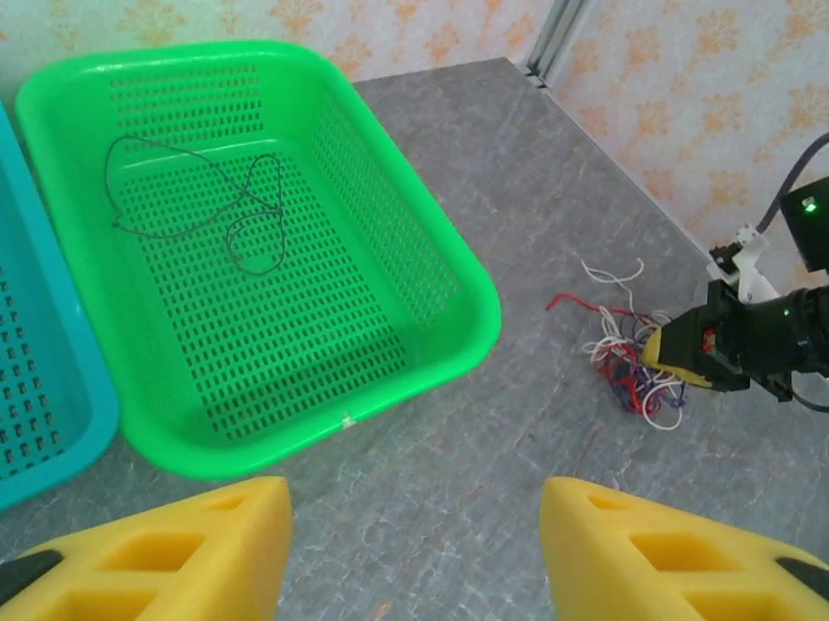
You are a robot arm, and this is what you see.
1. Could you estimate how far the green basket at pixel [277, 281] is from the fingertips of the gripper?
15.1 in
